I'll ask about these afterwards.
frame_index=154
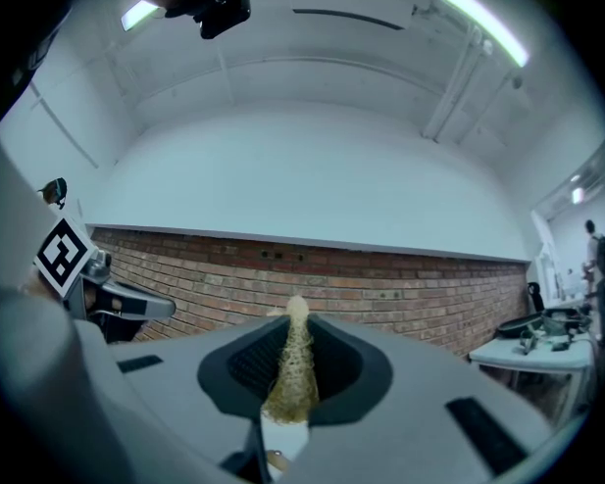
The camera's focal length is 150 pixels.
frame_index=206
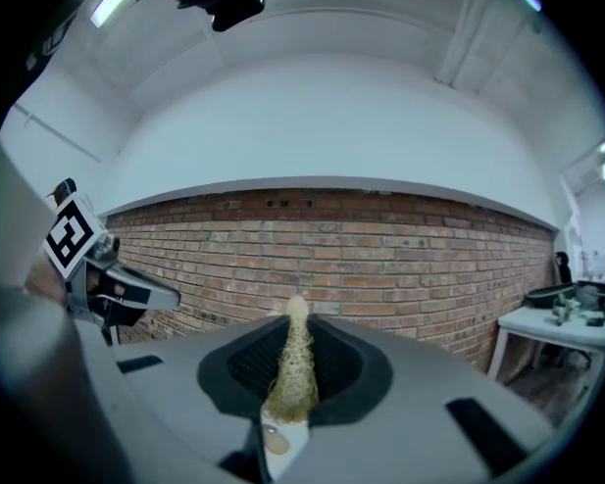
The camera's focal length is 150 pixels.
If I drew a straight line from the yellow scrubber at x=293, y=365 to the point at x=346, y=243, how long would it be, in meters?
About 0.584 metres.
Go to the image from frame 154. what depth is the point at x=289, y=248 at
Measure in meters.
It's about 0.795 metres away.
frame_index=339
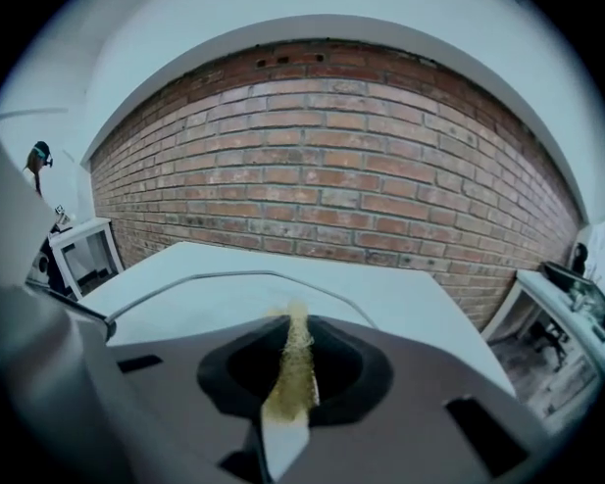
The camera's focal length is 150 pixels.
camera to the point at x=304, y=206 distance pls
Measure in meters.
Its depth is about 0.456 metres.
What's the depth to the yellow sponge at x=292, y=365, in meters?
Looks like 0.087 metres.
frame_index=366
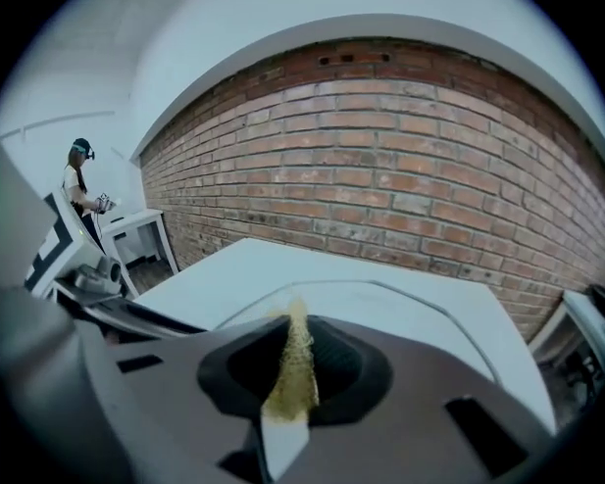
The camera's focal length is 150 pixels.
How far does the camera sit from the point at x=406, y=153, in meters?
Maybe 0.334 metres.
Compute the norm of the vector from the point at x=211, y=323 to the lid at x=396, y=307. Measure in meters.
Somewhere around 0.330 metres.
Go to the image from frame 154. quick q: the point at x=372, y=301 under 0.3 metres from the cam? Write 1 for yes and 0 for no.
0
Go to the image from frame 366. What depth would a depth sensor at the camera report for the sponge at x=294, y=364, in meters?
0.088 metres.
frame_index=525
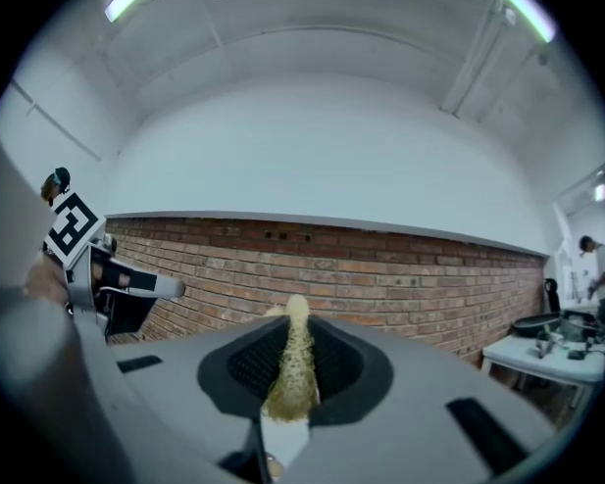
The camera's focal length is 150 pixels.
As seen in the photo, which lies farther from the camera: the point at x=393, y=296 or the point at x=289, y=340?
the point at x=393, y=296
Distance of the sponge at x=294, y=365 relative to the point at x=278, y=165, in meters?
Approximately 0.737 metres.
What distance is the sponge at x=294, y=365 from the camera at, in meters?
0.088 metres.
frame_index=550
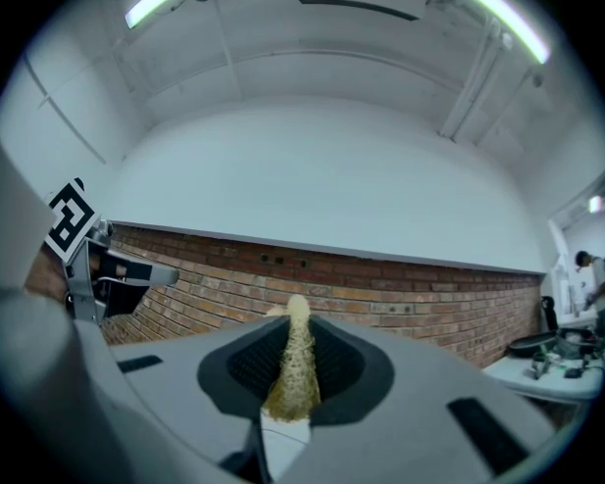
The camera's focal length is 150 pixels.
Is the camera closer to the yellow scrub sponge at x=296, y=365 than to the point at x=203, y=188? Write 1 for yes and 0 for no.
1
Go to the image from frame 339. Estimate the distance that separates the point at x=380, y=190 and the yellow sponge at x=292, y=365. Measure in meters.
About 0.465 metres apart.
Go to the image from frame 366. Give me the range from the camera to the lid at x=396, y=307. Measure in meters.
It's about 0.242 metres away.
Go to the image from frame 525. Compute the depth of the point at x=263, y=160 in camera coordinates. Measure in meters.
Its depth is about 0.675 metres.
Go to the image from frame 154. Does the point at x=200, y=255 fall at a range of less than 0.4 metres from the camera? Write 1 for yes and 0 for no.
0
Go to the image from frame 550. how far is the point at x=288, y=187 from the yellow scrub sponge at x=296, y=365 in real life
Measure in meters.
I get 0.718 metres.
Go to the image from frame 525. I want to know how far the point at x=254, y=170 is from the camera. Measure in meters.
The depth is 0.661 metres.
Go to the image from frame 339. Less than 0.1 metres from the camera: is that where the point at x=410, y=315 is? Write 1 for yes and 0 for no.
0
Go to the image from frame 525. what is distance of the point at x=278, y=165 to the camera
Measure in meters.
Somewhere near 0.659 metres.
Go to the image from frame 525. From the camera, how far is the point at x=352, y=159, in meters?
The camera is 0.650 metres from the point at x=352, y=159.
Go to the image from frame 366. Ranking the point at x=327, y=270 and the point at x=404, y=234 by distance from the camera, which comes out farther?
That's the point at x=404, y=234.
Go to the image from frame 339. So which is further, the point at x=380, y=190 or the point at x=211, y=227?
The point at x=211, y=227 sits farther back.
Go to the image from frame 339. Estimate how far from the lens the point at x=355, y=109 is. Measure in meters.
Depth: 0.332 metres.
